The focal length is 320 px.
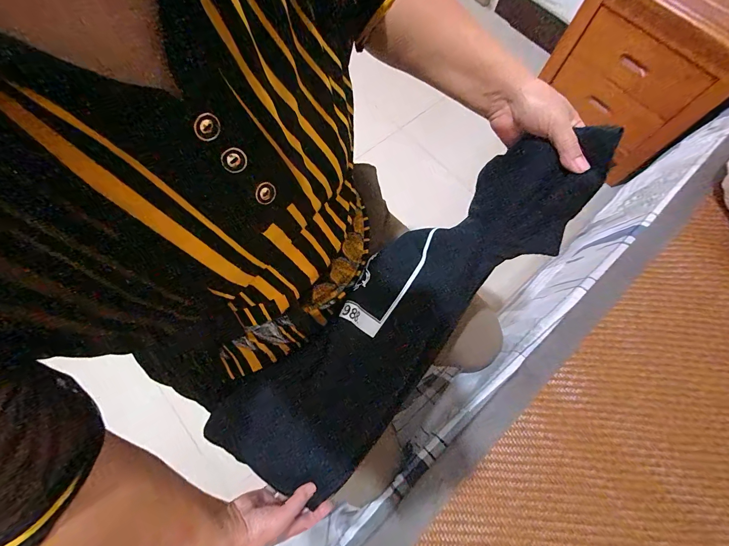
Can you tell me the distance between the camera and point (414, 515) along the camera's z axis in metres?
0.434

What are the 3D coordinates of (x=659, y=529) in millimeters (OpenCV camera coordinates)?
(394, 344, 430)

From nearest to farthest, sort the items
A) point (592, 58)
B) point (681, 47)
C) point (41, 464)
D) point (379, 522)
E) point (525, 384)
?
point (41, 464) < point (379, 522) < point (525, 384) < point (681, 47) < point (592, 58)

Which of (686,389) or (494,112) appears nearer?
(494,112)

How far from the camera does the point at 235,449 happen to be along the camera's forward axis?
443mm

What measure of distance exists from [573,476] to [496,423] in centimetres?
11.7

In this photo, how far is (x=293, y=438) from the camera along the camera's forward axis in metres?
0.435

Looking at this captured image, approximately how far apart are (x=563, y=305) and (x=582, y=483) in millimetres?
268

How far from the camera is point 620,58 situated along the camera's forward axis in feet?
3.375

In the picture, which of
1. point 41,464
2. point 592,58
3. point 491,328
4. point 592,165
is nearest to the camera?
point 41,464

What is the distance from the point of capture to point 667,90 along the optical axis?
100.6cm

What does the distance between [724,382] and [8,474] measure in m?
0.828

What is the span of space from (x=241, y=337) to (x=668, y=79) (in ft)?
4.652

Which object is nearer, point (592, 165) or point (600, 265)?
point (592, 165)

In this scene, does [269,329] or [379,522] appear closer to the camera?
[269,329]

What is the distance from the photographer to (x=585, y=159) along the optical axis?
32.5 cm

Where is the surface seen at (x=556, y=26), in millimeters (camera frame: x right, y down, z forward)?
(842, -1084, 1413)

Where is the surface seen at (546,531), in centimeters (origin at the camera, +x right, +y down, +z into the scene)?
(24.1, 34.4, 42.8)

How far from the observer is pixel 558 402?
0.485 meters

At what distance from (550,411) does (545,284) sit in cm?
32.7

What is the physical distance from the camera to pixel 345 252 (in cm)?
42.0

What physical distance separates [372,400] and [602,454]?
13.45 inches

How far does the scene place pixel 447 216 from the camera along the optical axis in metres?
0.512
